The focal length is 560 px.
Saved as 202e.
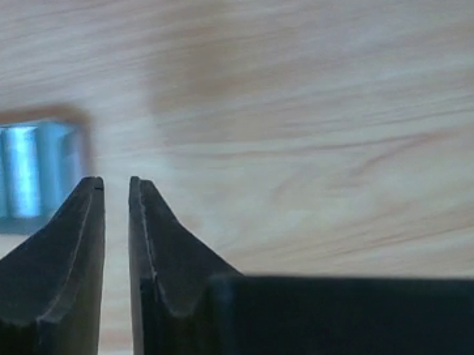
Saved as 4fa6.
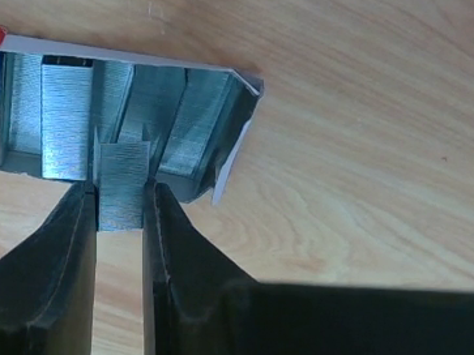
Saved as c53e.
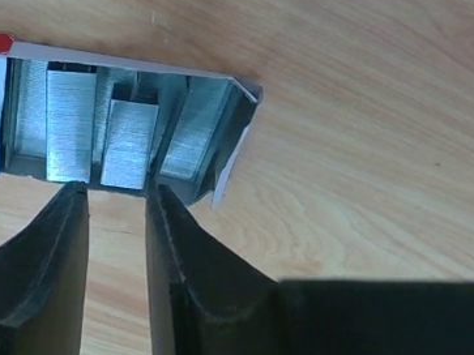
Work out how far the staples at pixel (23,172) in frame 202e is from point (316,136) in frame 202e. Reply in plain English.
In the real scene, the staples at pixel (23,172) in frame 202e and point (316,136) in frame 202e are separated by 9.9 cm, point to point.
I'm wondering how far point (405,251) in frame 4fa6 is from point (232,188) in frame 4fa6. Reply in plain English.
The direct distance between point (232,188) in frame 4fa6 and point (405,251) in frame 4fa6 works out to 6.2 cm.
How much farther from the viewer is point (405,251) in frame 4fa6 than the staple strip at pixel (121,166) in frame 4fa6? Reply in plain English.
The depth of point (405,251) in frame 4fa6 exceeds that of the staple strip at pixel (121,166) in frame 4fa6 by 6.0 cm.
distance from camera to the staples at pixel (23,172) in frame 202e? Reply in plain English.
The camera depth at the staples at pixel (23,172) in frame 202e is 18.5 cm.
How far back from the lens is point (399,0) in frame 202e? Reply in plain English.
By my estimate, point (399,0) in frame 202e is 16.8 cm from the camera.
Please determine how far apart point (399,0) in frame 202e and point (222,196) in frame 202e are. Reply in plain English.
The real-world distance between point (399,0) in frame 202e and point (222,196) in frame 202e is approximately 8.1 cm.
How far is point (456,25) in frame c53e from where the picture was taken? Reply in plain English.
The camera is separated from point (456,25) in frame c53e by 14.6 cm.
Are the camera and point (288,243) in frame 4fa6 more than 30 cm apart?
No.
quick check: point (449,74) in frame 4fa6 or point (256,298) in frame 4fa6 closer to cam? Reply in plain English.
When point (449,74) in frame 4fa6 and point (256,298) in frame 4fa6 are compared by distance to the camera, the closer is point (256,298) in frame 4fa6.
